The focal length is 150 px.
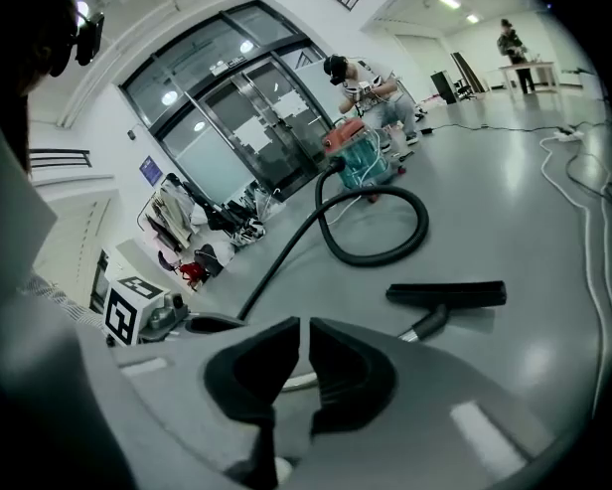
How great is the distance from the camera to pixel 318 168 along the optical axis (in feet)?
8.685

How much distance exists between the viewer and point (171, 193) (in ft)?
5.086

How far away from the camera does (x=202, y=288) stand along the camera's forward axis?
1887 millimetres

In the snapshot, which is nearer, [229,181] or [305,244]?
[305,244]

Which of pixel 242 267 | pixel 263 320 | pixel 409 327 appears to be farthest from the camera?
pixel 242 267

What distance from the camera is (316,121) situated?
7.588 feet

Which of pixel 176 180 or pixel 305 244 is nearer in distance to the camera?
pixel 305 244

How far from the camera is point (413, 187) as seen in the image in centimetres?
64.9

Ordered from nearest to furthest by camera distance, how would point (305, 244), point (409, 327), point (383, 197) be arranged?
1. point (409, 327)
2. point (383, 197)
3. point (305, 244)

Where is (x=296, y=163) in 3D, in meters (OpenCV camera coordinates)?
(-0.166, -1.475, 2.528)

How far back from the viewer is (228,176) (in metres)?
2.331

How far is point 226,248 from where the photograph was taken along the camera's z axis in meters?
1.960

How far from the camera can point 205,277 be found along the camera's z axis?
6.832ft

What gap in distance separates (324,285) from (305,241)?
423mm

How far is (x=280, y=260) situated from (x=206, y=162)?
255.4 centimetres

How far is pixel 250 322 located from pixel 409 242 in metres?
0.743

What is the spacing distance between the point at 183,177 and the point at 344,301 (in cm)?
297.7

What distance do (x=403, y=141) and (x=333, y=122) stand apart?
1697 mm

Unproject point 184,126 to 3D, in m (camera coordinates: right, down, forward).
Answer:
(-2.128, -2.088, 1.785)

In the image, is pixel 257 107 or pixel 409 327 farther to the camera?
pixel 257 107

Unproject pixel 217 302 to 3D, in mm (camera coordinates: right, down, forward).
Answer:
(-764, 498, 1140)

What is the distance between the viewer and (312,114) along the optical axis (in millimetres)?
2247

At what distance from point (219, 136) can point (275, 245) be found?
2.372 m
